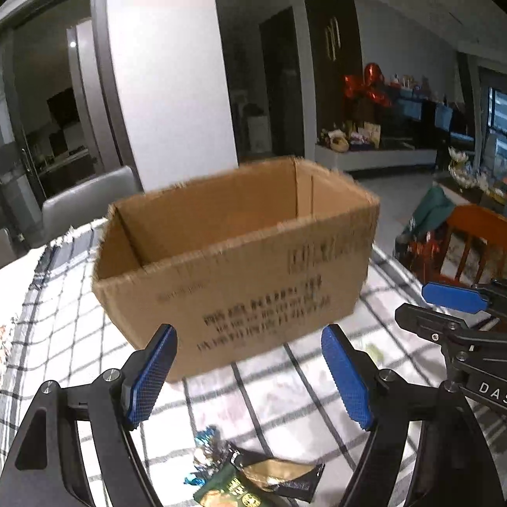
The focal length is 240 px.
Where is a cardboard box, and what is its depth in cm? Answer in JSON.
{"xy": [236, 268], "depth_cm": 15.8}
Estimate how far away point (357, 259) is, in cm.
20.2
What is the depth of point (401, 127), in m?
2.198
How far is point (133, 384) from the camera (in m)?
0.070
